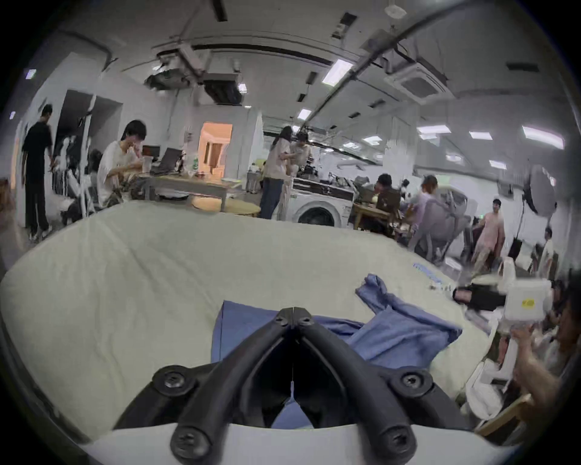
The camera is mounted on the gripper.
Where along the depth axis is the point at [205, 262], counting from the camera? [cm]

Its depth is about 46.0 cm.

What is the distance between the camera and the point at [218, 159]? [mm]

The depth is 5412 mm.

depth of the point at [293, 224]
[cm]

About 111.4 cm.

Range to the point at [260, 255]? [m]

0.588 m.

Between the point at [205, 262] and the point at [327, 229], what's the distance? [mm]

Somewhere around 868 mm.

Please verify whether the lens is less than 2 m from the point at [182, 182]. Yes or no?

Yes

